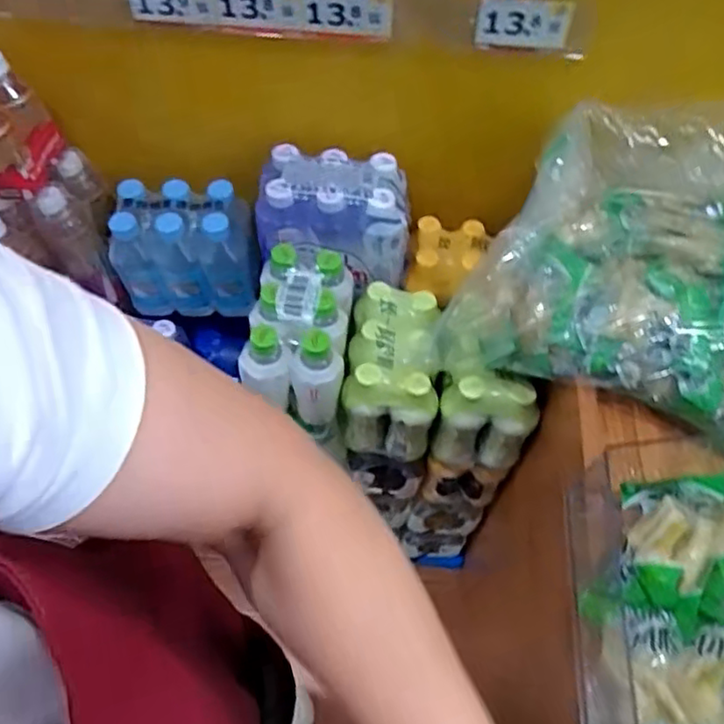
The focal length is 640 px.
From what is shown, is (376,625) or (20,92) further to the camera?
(20,92)

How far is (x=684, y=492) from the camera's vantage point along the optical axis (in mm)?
521

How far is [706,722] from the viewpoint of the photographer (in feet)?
1.350

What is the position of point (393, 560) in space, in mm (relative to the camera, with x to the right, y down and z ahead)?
(14, 88, 283)

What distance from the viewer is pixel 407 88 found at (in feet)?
2.571

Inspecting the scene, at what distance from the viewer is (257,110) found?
0.829 m

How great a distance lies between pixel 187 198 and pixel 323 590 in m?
0.642

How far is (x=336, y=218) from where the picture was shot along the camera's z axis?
2.416 feet

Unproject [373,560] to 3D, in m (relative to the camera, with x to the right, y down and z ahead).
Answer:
(0.005, 0.087, 0.280)

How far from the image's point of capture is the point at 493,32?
0.637 metres

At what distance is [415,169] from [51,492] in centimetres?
77.8

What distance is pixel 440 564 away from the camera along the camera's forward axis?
1221mm

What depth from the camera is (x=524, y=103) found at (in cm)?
79.1

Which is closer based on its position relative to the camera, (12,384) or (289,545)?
(12,384)

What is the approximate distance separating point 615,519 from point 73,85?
77.4 cm

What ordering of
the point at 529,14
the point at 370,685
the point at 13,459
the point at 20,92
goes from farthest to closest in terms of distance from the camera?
the point at 20,92 → the point at 529,14 → the point at 370,685 → the point at 13,459

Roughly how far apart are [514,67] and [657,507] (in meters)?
0.521

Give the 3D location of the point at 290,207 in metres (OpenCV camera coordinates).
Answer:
(-0.081, -0.176, 0.730)

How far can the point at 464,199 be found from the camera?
0.906 metres

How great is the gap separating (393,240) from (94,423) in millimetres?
582

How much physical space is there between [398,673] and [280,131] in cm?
75.1

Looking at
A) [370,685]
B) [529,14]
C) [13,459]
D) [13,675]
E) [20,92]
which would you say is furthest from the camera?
[20,92]
